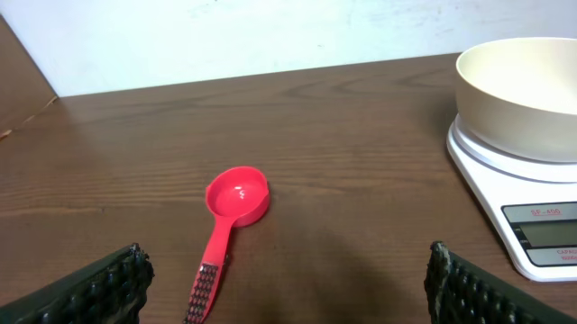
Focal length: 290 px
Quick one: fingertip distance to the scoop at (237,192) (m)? 0.238 meters
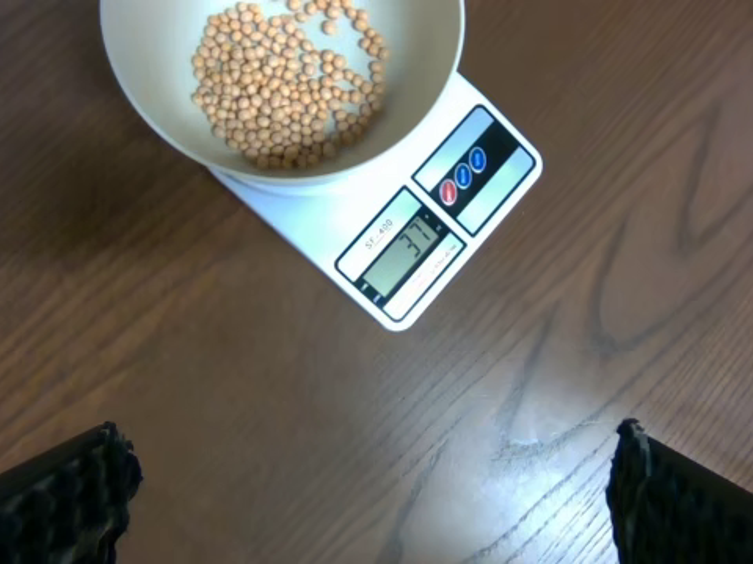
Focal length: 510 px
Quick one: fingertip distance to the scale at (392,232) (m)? 0.229 meters
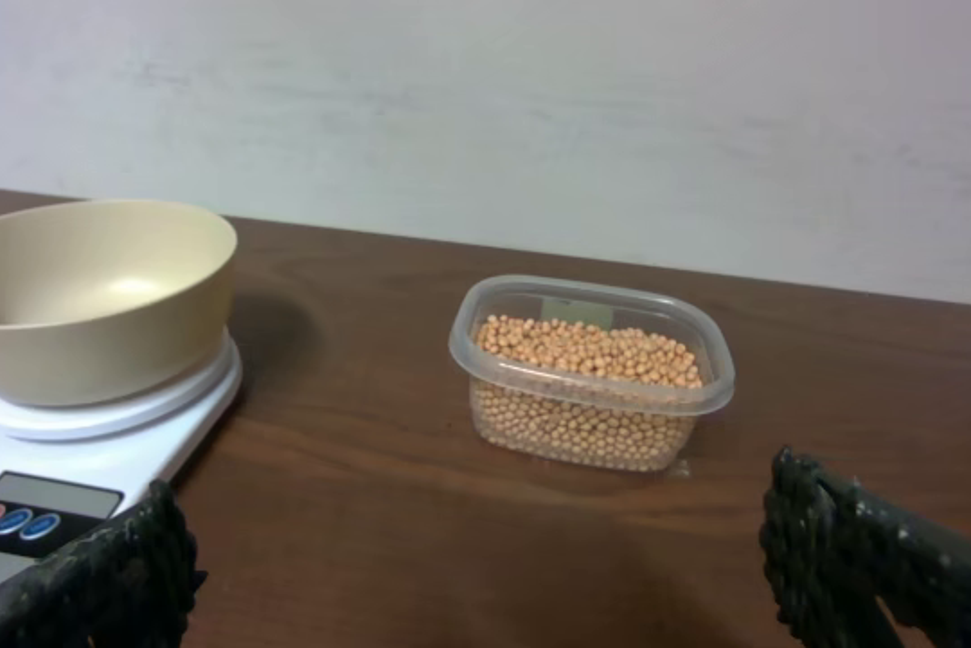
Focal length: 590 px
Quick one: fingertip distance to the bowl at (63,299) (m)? 0.387 meters
